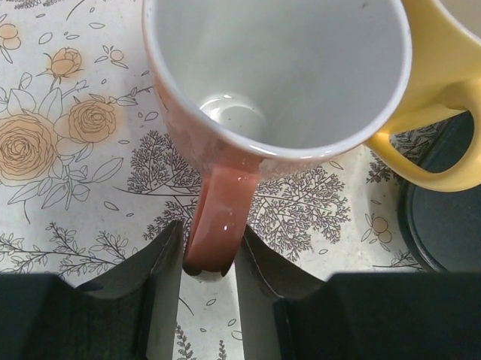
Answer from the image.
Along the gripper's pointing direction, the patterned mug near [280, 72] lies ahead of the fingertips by 6 cm.
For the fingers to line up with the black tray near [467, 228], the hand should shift 16 cm to the right.
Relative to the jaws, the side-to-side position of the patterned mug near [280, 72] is 3 cm to the right.
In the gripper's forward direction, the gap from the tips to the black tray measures 3 cm.
